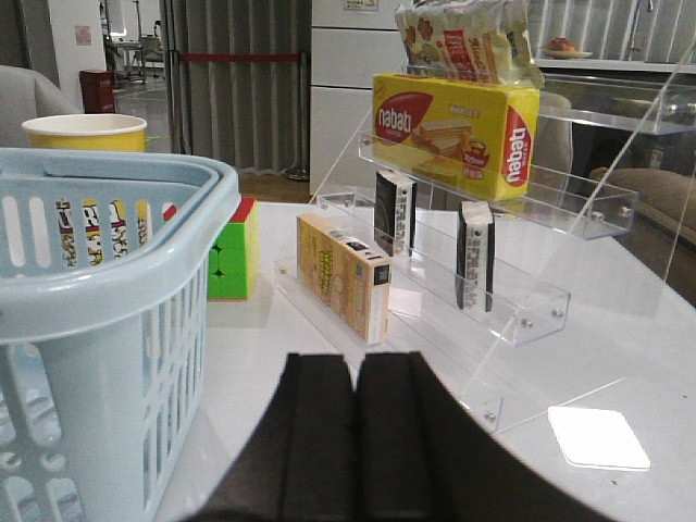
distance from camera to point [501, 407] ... 40 cm
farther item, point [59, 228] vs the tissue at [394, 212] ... the tissue at [394, 212]
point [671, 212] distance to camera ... 42 cm
